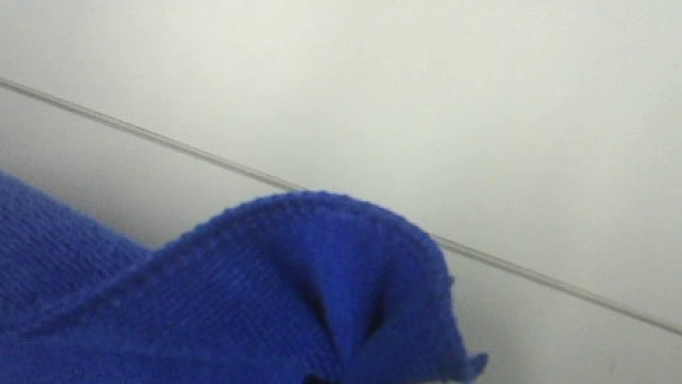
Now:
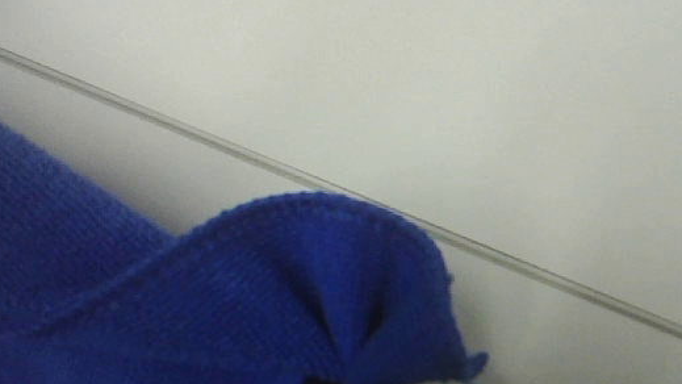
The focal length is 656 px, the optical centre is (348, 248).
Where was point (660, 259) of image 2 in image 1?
[596, 252]
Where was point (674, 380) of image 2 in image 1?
[606, 341]
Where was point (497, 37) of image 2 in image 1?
[471, 82]
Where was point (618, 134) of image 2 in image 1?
[565, 156]
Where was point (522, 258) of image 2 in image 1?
[493, 255]
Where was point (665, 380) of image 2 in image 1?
[599, 341]
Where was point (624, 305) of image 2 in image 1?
[569, 287]
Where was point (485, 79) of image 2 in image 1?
[463, 117]
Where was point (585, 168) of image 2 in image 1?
[540, 184]
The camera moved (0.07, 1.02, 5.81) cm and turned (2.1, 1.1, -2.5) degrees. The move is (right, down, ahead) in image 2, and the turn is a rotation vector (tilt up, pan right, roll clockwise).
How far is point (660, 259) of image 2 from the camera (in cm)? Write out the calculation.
In image 1: (596, 252)
Lens distortion: small
With the camera's turn undone = (596, 252) rotated by (-2.1, -1.1, 2.5) degrees = (581, 286)
Parallax in x = 581 - 660 = -79 px
Pixels from centre = 581 - 348 = 233 px
Depth = (focal length * move right - pixels from centre * move ahead) / parallax = (656 * 0.07 - 233 * 5.81) / (-79) = (45.92 - 1353.73) / (-79) = -1307.81 / (-79) = 16.6 cm
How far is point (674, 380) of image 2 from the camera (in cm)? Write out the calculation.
In image 1: (606, 341)
Lens distortion: small
With the camera's turn undone = (606, 341) rotated by (-2.1, -1.1, 2.5) degrees = (588, 376)
Parallax in x = 588 - 674 = -86 px
Pixels from centre = 588 - 348 = 240 px
Depth = (focal length * move right - pixels from centre * move ahead) / parallax = (656 * 0.07 - 240 * 5.81) / (-86) = (45.92 - 1394.4) / (-86) = -1348.48 / (-86) = 15.7 cm
